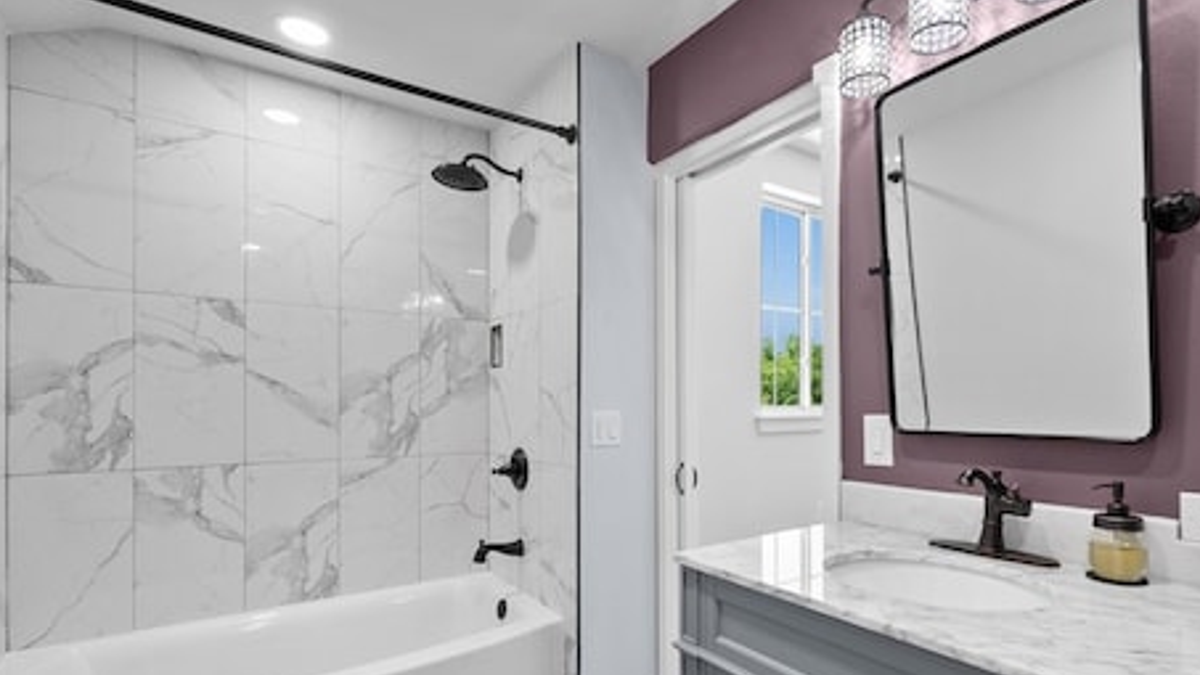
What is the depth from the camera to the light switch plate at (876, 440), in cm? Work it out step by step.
Opposite edges: (878, 413), (878, 467)
True size across the line of sight: about 14.0 cm
Size in the image = 467 - 413 = 54 px
Focal length: about 620 px
Distance from the camera = focal length * true size / size in the image = 620 * 14.0 / 54 = 160.7 cm
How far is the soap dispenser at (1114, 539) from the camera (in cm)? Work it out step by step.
Opposite edges: (1119, 480), (1116, 584)
True size across the line of sight: about 18.2 cm
Size in the image = sqrt((1119 - 1116)^2 + (584 - 480)^2) = 104 px
Distance from the camera = focal length * true size / size in the image = 620 * 18.2 / 104 = 108.5 cm
